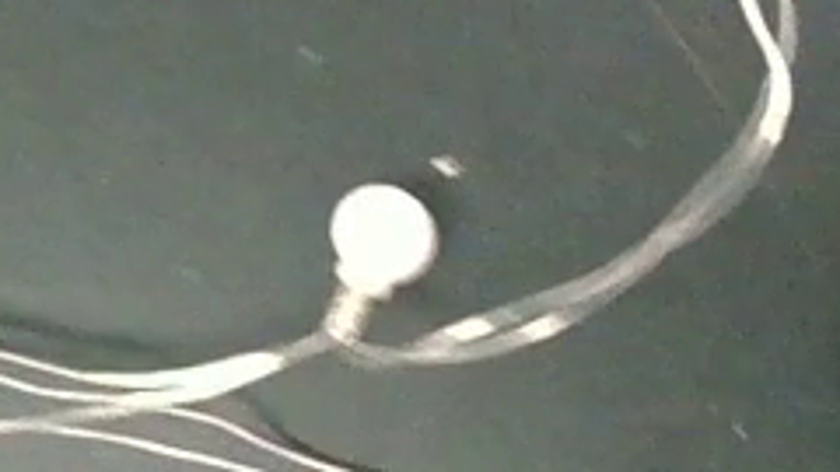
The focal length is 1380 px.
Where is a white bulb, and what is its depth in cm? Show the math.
Position in the image: (386, 229)
Edges: (374, 183), (393, 287)
Size in pixels = √((393 − 374)² + (287 − 183)²) = 106 px
Actual size ≈ 1.8 cm
Distance = focal length × actual size / size in pixels = 1380 × 1.8 / 106 = 23.4 cm
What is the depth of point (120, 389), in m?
0.235
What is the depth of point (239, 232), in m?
0.238
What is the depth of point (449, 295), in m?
0.232
